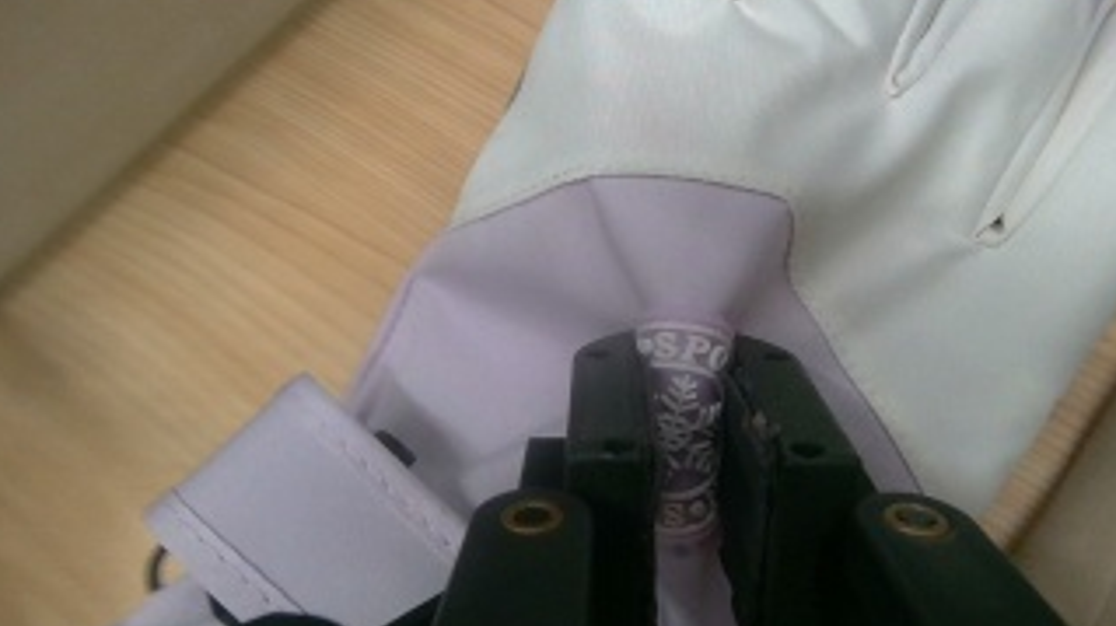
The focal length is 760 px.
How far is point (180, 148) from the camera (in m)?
0.246
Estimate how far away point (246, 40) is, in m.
0.247
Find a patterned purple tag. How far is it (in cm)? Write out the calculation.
Pixel: (683, 347)
Edges: (683, 323), (683, 533)
Size in the image = 533 - 323 = 210 px
Real size: about 2.6 cm
Depth = focal length * real size / size in the image = 760 * 2.6 / 210 = 9.4 cm
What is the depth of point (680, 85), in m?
0.092
